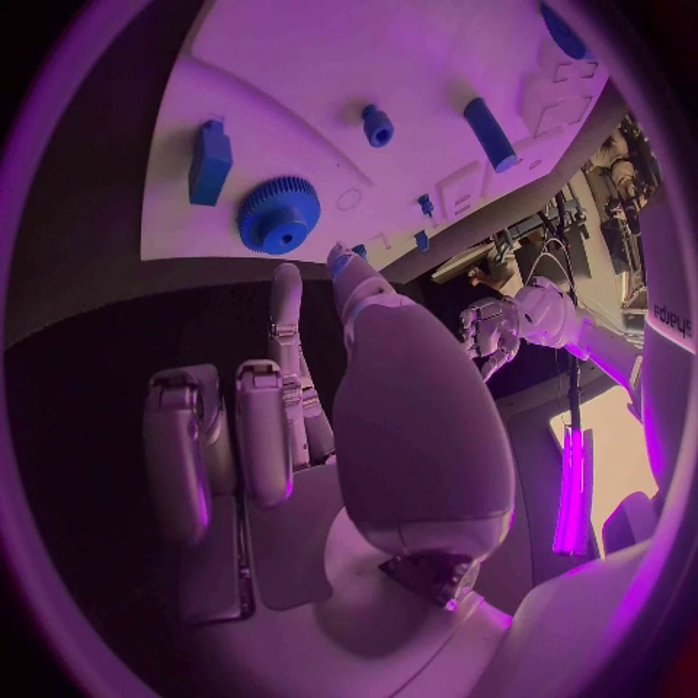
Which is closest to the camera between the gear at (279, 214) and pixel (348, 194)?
the gear at (279, 214)
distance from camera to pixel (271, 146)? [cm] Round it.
about 8 cm
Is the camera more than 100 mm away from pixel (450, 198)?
yes
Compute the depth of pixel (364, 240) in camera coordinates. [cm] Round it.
about 24 cm
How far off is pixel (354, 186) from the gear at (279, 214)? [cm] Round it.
about 7 cm
